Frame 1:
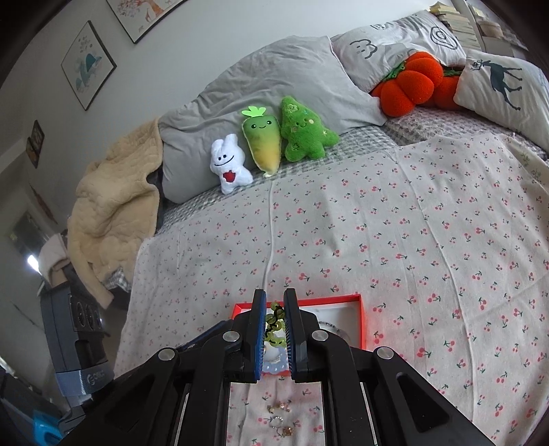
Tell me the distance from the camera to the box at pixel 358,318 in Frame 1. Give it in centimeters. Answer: 21.7 centimeters.
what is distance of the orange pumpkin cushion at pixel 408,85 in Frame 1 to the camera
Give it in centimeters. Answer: 42.7 centimeters.
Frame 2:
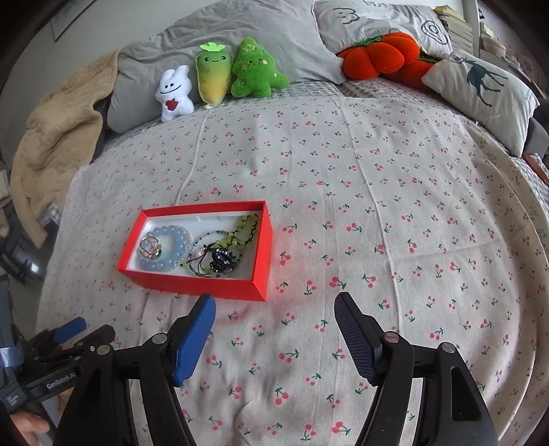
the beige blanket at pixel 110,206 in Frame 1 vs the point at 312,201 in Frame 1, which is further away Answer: The beige blanket at pixel 110,206 in Frame 1.
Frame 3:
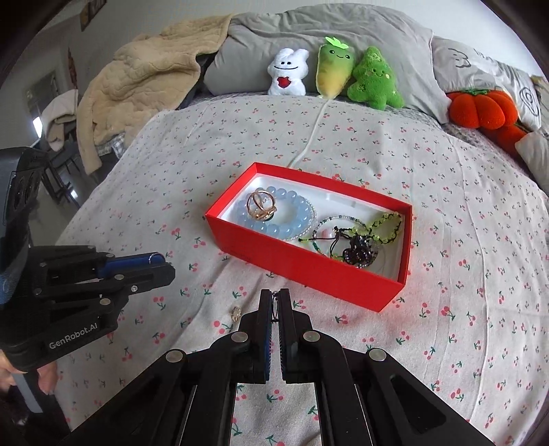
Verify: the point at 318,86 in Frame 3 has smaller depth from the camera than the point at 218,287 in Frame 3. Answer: No.
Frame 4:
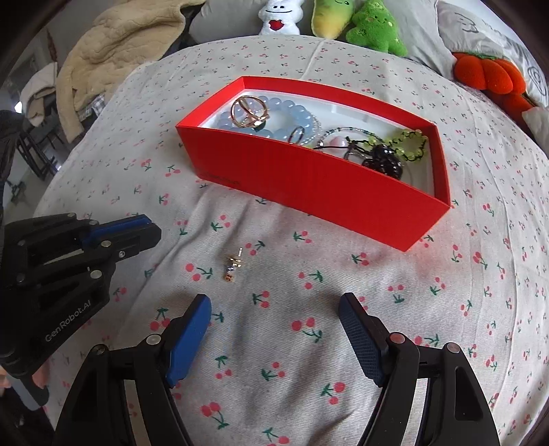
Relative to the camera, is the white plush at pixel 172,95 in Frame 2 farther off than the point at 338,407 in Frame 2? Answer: Yes.
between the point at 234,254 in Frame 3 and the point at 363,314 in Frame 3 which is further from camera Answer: The point at 234,254 in Frame 3.
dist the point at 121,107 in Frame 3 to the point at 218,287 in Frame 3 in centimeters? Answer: 106.0 centimeters.
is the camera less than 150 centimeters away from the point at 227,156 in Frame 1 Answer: Yes.
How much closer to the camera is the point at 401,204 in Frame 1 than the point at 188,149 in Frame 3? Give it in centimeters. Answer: 5.2 centimeters.
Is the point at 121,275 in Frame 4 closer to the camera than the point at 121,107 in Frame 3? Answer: Yes.
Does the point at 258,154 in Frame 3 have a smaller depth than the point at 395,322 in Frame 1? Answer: No.
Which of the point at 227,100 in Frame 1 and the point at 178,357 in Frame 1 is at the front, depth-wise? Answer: The point at 178,357 in Frame 1.
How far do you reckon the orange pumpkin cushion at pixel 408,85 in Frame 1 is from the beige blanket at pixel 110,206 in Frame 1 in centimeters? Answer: 122.7 centimeters.
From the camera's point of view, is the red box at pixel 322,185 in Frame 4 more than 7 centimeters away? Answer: Yes.
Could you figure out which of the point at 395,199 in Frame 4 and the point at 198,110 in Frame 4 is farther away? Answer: The point at 198,110 in Frame 4.
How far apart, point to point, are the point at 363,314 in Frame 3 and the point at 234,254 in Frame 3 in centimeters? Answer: 13.8 centimeters.
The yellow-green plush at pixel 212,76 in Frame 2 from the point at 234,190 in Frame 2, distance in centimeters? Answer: 42.2 centimeters.
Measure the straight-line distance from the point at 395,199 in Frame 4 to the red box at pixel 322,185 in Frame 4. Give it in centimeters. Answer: 4.0 centimeters.
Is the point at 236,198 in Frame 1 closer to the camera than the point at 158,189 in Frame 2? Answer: No.
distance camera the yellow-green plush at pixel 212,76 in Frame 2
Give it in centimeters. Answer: 43.2 centimeters.
